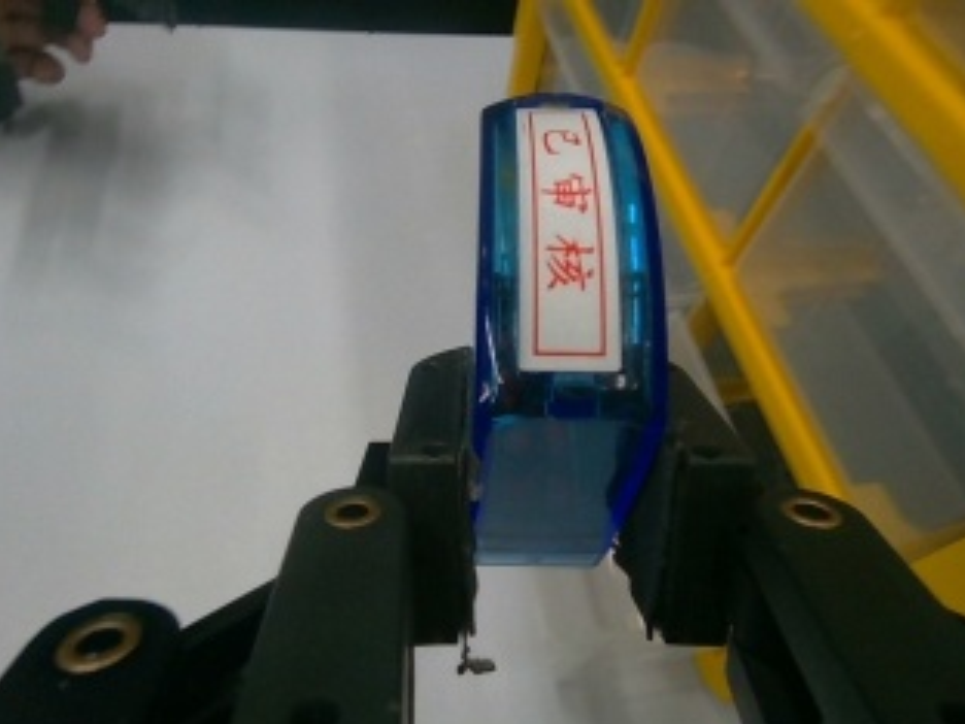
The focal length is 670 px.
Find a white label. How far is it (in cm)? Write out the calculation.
Position in the image: (570, 314)
Endpoints: (522, 240), (615, 239)
Apparent size = √((615 - 522)² + (240 - 239)²) = 93 px
Real size ≈ 1.1 cm
Distance = focal length × real size / apparent size = 670 × 1.1 / 93 = 7.9 cm
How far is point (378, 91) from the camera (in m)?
0.477
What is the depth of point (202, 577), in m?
0.280
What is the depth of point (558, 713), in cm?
26.8
